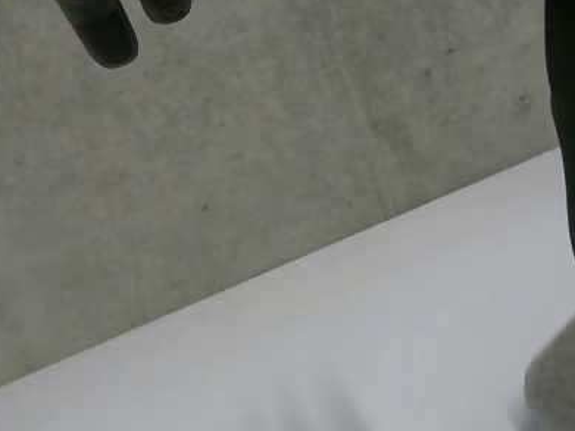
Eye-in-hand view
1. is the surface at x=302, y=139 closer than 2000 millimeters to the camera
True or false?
true
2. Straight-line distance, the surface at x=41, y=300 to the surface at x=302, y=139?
about 340 millimeters
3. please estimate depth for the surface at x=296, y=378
about 428 millimeters
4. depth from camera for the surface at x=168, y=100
about 645 millimeters
